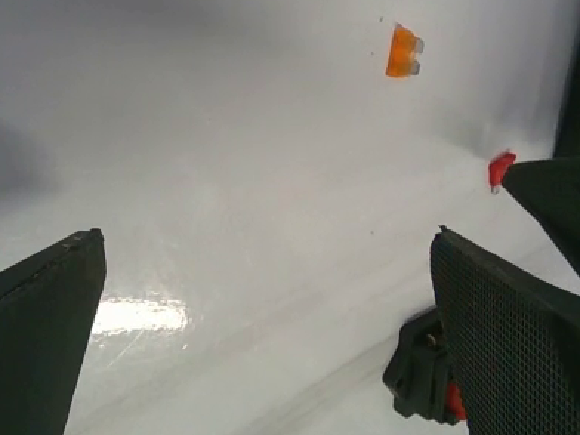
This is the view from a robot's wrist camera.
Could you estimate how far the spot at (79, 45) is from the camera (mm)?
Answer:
The depth is 154 mm.
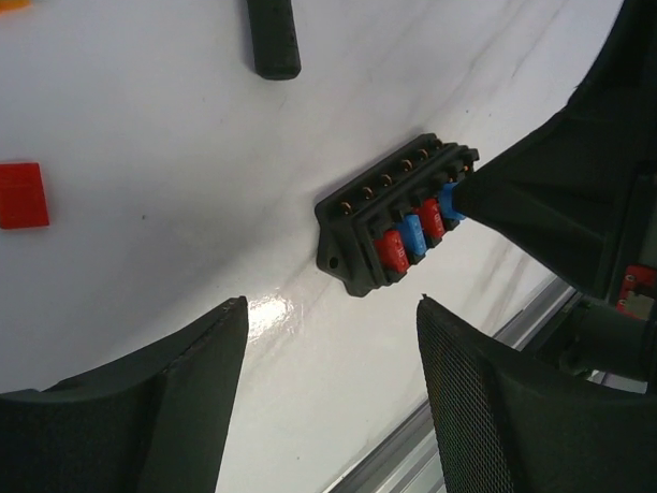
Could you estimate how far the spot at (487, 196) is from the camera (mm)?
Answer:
The depth is 179 mm.
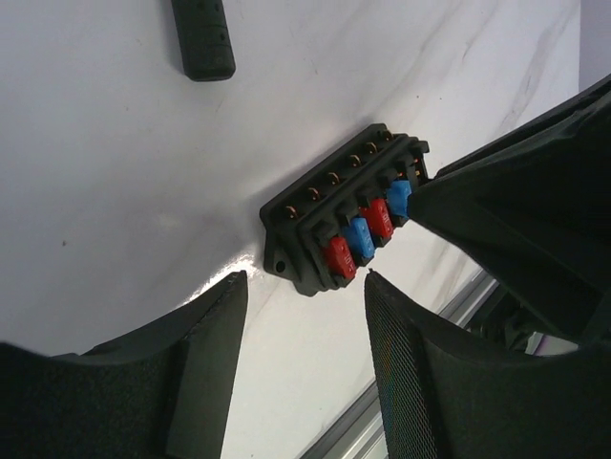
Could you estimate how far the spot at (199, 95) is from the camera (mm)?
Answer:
The depth is 145 mm.
